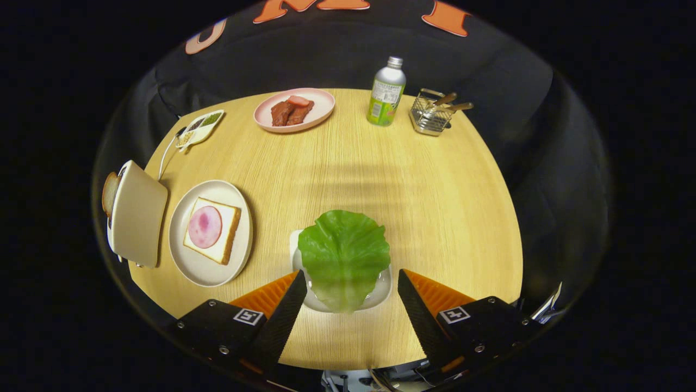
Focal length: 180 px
Query: Range to the point at (408, 92)?
Result: 499mm
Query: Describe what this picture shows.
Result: A gripper with two black and orange jaws reaches over a light wooden table set with a green lettuce leaf, a plate of bread topped with a round pink slice, a plate of reddish-brown food, a bottle, a wire basket and a toaster.
Query: Estimate the camera's range to the round wooden table seen at (435, 207).
Result: 293mm
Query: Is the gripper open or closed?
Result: The gripper is open.
Query: Which object has the greater depth, the green-labelled bottle seen at (386, 92) or the small white tray seen at (383, 289)?
Result: the green-labelled bottle
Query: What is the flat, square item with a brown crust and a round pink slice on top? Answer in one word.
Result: Bread
